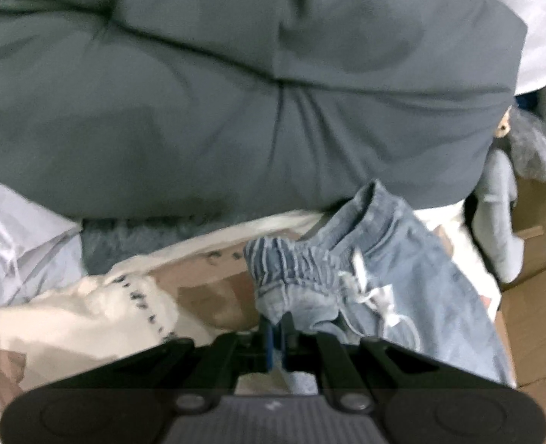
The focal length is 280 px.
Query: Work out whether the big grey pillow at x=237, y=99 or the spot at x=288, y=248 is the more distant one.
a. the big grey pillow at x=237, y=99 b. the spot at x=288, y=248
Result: a.
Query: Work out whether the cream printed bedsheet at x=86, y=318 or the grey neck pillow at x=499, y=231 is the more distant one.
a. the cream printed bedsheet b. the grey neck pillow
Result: b.
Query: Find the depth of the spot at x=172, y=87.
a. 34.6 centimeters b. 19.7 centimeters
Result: b.
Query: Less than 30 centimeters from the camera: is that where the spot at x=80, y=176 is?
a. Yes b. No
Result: a.
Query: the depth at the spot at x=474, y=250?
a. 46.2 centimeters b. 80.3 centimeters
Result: a.
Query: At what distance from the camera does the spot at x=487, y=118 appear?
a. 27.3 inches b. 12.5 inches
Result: b.
